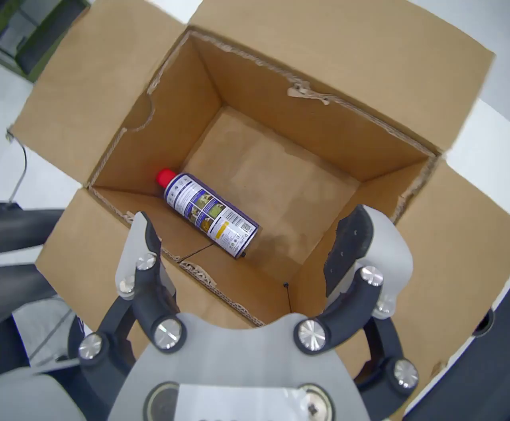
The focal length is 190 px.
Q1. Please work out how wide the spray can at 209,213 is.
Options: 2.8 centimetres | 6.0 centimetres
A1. 6.0 centimetres

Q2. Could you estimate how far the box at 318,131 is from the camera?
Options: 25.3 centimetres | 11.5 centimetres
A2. 25.3 centimetres

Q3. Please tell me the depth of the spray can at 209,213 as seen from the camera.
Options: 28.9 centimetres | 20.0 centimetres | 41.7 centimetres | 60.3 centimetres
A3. 28.9 centimetres

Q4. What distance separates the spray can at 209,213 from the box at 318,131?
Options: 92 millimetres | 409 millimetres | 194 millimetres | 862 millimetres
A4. 194 millimetres

